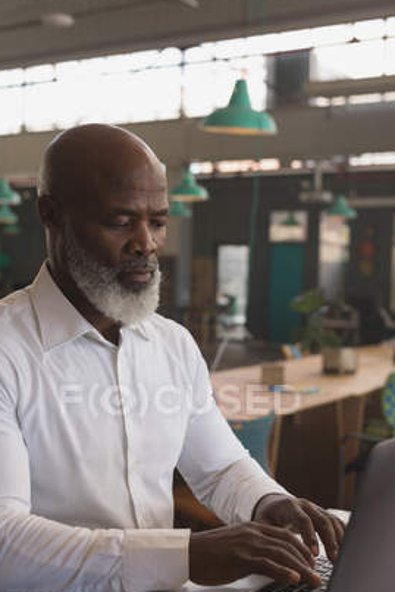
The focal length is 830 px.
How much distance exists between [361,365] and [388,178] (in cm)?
905

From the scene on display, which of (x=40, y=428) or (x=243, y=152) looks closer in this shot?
(x=40, y=428)

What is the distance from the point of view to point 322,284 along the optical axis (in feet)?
58.3

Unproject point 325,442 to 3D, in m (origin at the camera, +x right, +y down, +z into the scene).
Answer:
(0.89, 1.02, 5.80)

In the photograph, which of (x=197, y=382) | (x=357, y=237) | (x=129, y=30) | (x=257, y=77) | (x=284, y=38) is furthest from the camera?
(x=357, y=237)

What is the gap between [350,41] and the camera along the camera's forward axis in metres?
7.94

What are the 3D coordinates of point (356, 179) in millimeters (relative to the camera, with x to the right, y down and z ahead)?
(3029, -2214, 16076)

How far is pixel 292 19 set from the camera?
6908 millimetres

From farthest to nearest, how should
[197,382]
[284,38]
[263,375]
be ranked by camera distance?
[284,38] → [263,375] → [197,382]

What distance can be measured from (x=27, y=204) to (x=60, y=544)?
62.7 ft

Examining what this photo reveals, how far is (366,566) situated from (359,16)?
612 cm

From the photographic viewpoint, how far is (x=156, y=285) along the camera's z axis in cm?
155

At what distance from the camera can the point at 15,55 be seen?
8780 mm

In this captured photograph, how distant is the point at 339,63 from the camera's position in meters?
13.1

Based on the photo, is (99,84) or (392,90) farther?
(99,84)

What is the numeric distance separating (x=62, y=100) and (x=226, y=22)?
7257mm

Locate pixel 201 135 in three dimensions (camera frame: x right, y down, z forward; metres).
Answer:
(0.07, -2.50, 13.09)

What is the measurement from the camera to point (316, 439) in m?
5.83

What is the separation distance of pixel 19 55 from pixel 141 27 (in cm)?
162

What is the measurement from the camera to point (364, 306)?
14.8m

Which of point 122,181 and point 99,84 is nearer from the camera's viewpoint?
point 122,181

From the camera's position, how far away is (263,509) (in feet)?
5.01

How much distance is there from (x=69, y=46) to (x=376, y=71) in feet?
15.4
